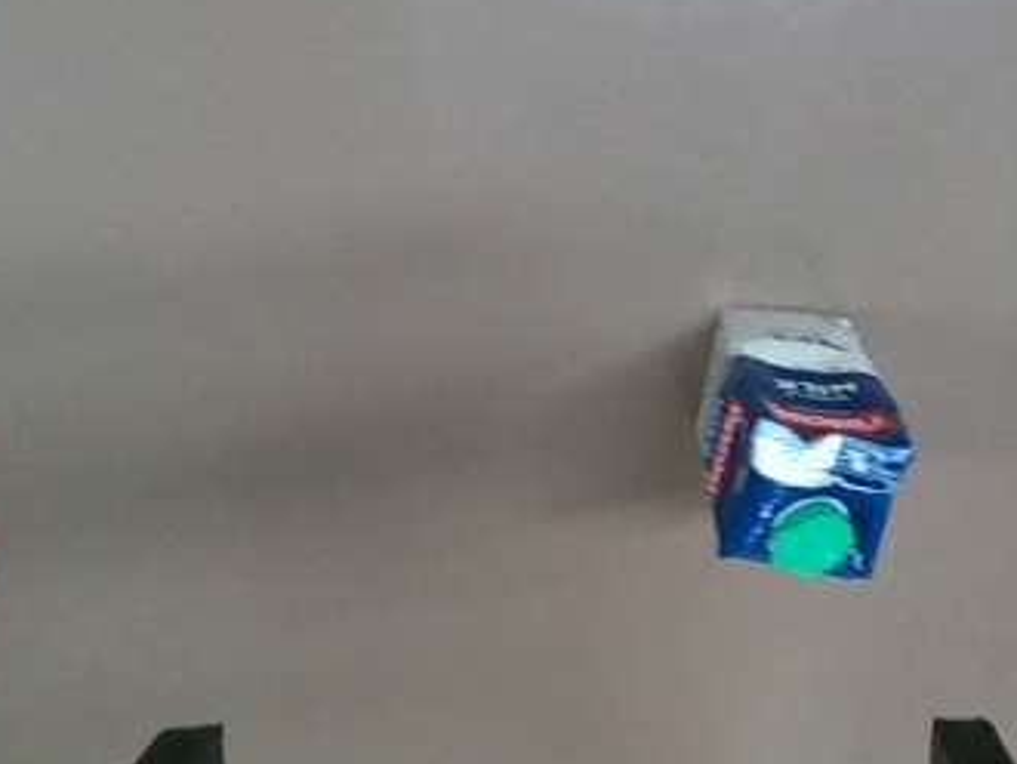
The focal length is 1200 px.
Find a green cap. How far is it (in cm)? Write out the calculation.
Location: (812, 540)
Endpoints: (771, 537), (855, 537)
Size in the image = 855 - 771 = 84 px
Real size ≈ 3.6 cm
Distance from the camera = focal length * real size / size in the image = 1200 * 3.6 / 84 = 51.4 cm
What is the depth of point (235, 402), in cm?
64.9
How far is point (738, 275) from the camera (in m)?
0.65
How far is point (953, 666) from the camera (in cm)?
71.1
